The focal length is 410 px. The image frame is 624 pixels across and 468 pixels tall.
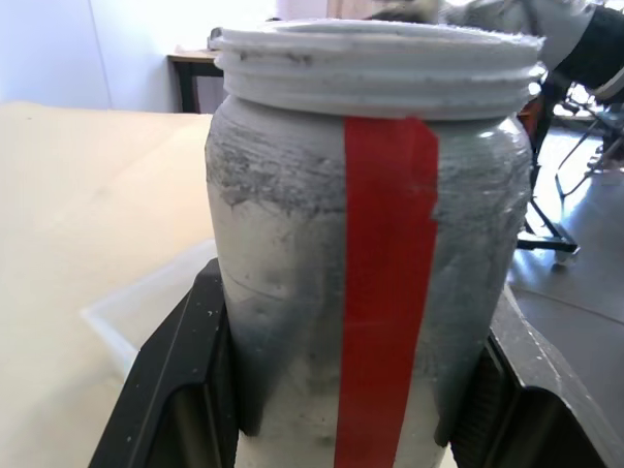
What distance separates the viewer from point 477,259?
0.06 metres

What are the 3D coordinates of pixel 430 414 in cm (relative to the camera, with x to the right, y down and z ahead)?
(1.9, 2.9, 6.5)

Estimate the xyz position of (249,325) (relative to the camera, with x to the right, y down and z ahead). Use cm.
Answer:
(-0.9, 1.4, 6.1)

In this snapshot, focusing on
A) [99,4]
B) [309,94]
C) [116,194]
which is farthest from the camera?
[99,4]

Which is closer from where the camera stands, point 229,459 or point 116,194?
point 229,459

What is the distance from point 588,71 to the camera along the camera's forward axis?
33.1 cm

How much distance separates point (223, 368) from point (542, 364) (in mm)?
48

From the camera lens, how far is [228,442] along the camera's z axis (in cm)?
7.0

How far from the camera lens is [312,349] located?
0.06 m

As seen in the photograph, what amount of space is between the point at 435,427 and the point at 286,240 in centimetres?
4.2

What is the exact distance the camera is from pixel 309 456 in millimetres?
67

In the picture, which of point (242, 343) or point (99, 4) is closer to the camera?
point (242, 343)

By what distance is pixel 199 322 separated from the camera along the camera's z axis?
0.07 meters

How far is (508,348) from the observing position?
0.202ft

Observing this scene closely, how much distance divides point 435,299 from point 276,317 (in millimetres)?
22

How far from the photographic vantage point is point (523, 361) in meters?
0.06

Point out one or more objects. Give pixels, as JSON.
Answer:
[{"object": "jar", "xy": [369, 246]}]
